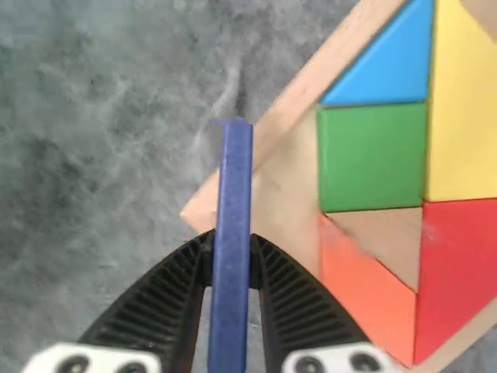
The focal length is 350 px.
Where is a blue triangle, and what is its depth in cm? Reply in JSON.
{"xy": [390, 71], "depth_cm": 11.8}
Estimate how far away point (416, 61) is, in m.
0.117
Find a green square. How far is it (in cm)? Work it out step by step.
Pixel: (371, 147)
Edge pixels: (318, 160), (425, 155)
Apparent size = sqrt((425 - 318)^2 + (160 - 155)^2) = 107 px
Real size ≈ 3.6 cm
Depth = focal length * real size / apparent size = 350 * 3.6 / 107 = 11.8 cm
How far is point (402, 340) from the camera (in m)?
0.138
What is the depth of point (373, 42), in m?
0.117
